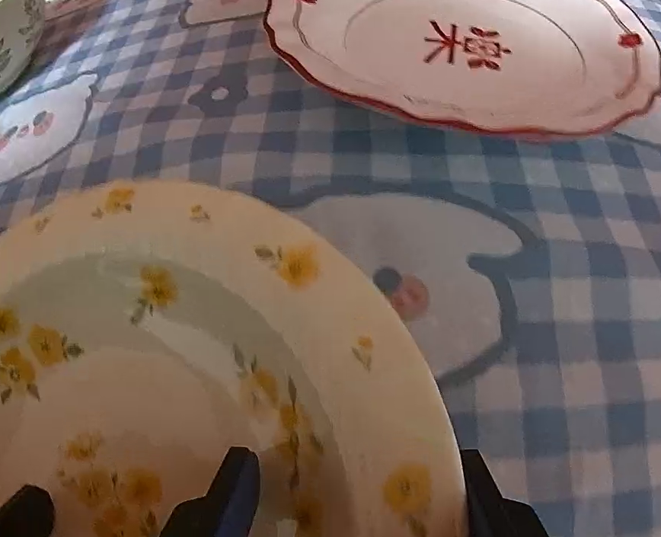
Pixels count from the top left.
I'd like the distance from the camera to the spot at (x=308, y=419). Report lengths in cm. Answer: 11.0 centimetres
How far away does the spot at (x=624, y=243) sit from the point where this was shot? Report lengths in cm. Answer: 15.1 centimetres
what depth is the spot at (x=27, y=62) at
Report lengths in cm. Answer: 25.2 centimetres
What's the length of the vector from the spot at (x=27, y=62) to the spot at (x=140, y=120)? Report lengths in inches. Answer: 5.7 inches
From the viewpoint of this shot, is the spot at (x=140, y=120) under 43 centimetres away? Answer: yes
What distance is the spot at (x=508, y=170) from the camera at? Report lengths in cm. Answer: 17.1 centimetres
